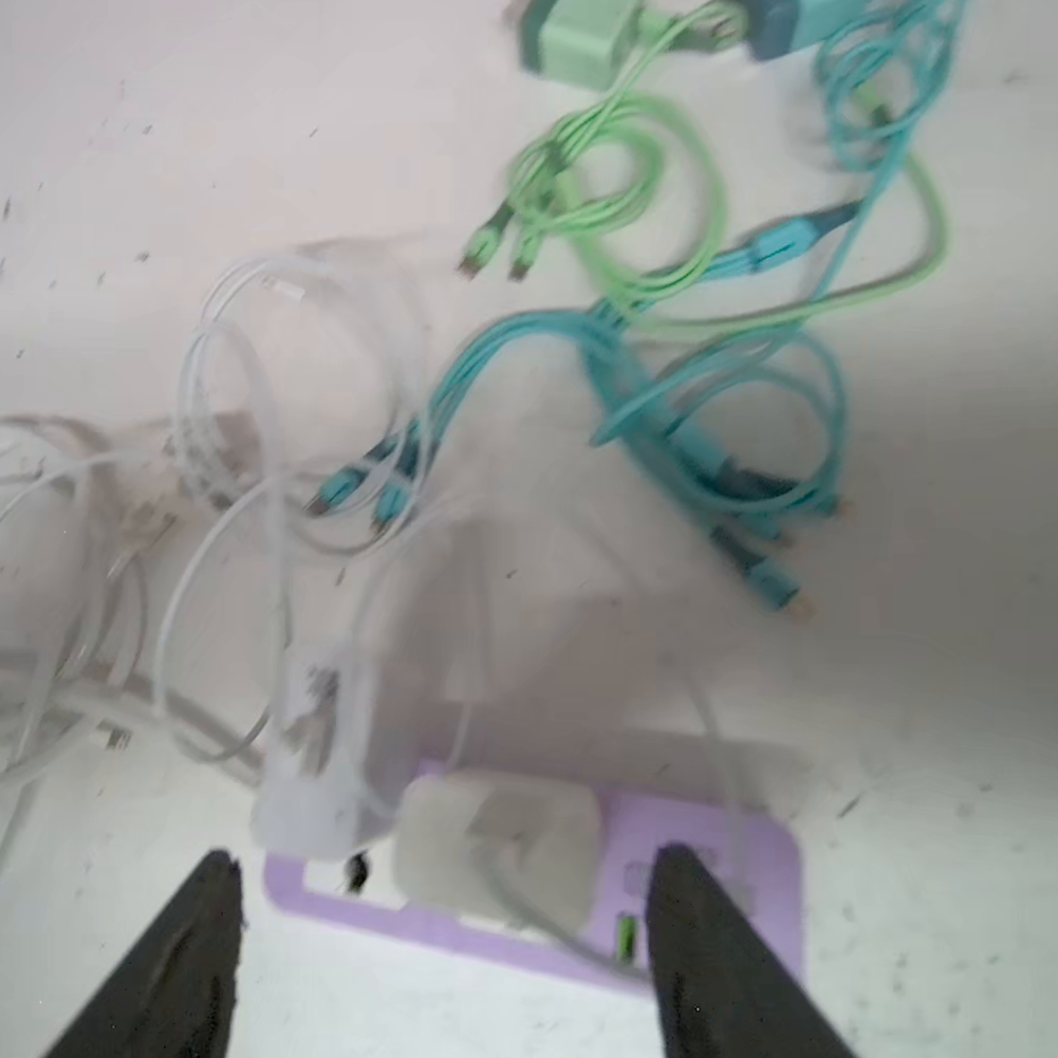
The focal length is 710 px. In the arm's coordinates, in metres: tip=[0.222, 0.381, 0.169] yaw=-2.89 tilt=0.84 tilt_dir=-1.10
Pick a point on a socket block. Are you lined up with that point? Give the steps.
Socket block: pixel (757, 873)
Spot straight below the gripper: (551, 799)
Offset right in the picture ~ 0.063 m
Offset up in the picture ~ -0.019 m
Picture right, in the arm's axes = (cos(yaw), sin(yaw)) = (cos(-2.89), sin(-2.89)) = (-0.969, -0.249)
Picture up, in the arm's axes = (-sin(yaw), cos(yaw)) = (0.249, -0.969)
Move = offset right * picture right + offset up * picture up = 0.063 * (-0.969, -0.249) + (-0.019) * (0.249, -0.969) = (-0.066, 0.003) m
Target = tip + move = (0.222, 0.381) + (-0.066, 0.003) = (0.156, 0.384) m
Length of the move = sqrt((-0.066)**2 + 0.003**2) = 0.066 m
Lined up (within 0.02 m)? 0.066 >= 0.02, so no
